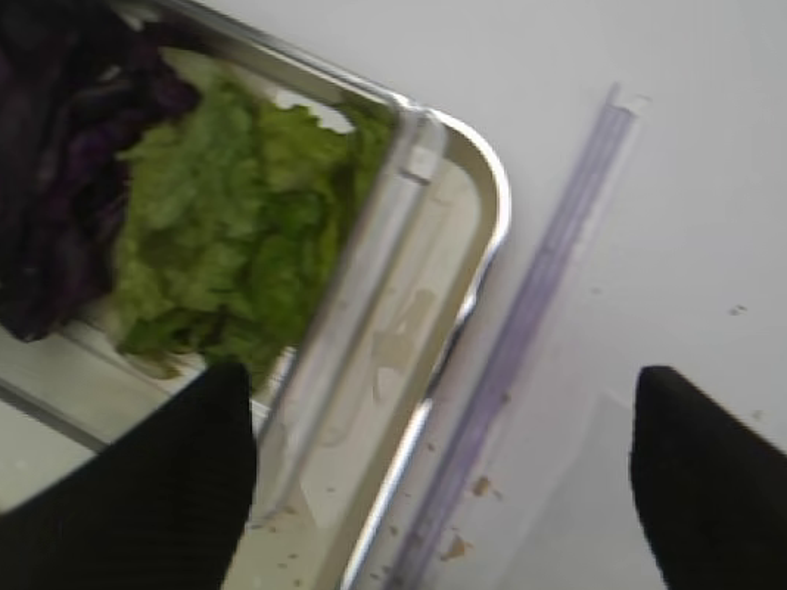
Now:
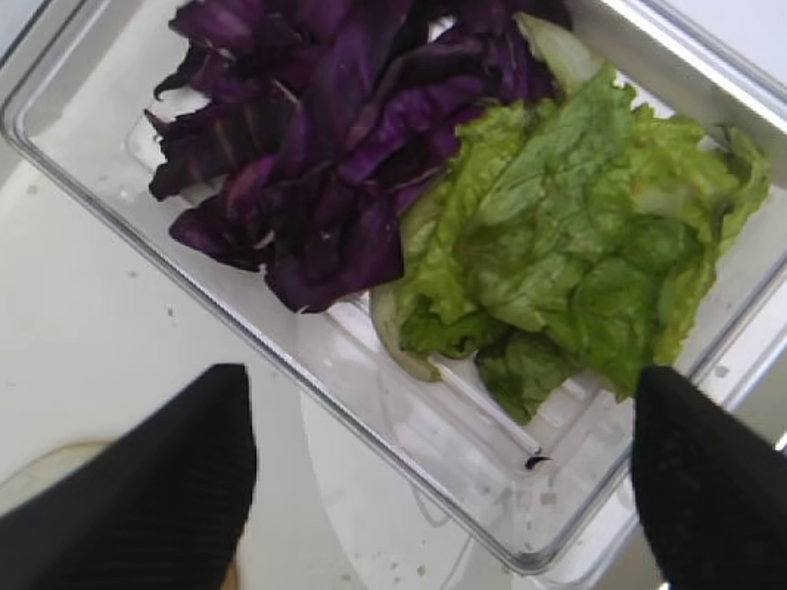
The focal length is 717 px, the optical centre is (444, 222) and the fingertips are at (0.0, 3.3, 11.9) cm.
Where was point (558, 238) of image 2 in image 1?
[216, 228]
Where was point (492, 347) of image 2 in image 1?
[212, 335]
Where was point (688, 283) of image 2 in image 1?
[326, 241]
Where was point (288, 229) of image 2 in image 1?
[6, 273]
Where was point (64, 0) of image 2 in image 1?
out of view
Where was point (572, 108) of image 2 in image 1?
[200, 117]
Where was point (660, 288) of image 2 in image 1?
[302, 250]
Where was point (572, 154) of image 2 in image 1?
[208, 154]
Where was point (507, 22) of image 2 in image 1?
[156, 58]
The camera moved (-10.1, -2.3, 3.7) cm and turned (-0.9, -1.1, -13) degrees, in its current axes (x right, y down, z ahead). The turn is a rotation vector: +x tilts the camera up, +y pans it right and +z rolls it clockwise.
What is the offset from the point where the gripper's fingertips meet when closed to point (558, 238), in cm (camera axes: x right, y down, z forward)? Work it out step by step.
Match in image 1: (216, 228)
Lens distortion: small
Corrected for the turn = (216, 228) rotated by (0.9, 1.1, 13) degrees = (237, 167)
Parallax in x = 237 - 558 = -321 px
Pixels from centre = 237 - 444 = -207 px
Depth = (focal length × move right - pixels from centre × move ahead) / parallax = (717 × (-10.1) - (-207) × 3.7) / (-321) = (-7241.7 - (-765.9)) / (-321) = -6475.8 / (-321) = 20.2 cm
Right of the camera = (x - centre x) × depth / focal length = (558 - 444) × 20.2 / 717 = 3.2 cm
Down from the camera = (y - centre y) × depth / focal length = (238 - 222) × 20.2 / 717 = 0.5 cm
Offset = (right, down, depth) - fingertips = (3.2, 0.5, 20.2) - (0.0, 3.3, 11.9) = (3.2, -2.8, 8.3) cm
If I closed now, would that point be between the fingertips? no
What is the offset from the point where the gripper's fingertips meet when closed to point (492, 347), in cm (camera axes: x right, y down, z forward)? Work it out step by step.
Match in image 1: (212, 335)
Lens distortion: small
Corrected for the turn = (212, 335) rotated by (0.9, 1.1, 13) degrees = (209, 270)
Parallax in x = 209 - 492 = -283 px
Pixels from centre = 209 - 444 = -235 px
Depth = (focal length × move right - pixels from centre × move ahead) / parallax = (717 × (-10.1) - (-235) × 3.7) / (-283) = (-7241.7 - (-869.5)) / (-283) = -6372.2 / (-283) = 22.5 cm
Right of the camera = (x - centre x) × depth / focal length = (492 - 444) × 22.5 / 717 = 1.5 cm
Down from the camera = (y - centre y) × depth / focal length = (347 - 222) × 22.5 / 717 = 3.9 cm
Offset = (right, down, depth) - fingertips = (1.5, 3.9, 22.5) - (0.0, 3.3, 11.9) = (1.5, 0.6, 10.6) cm
If I closed now, would that point be between the fingertips? no
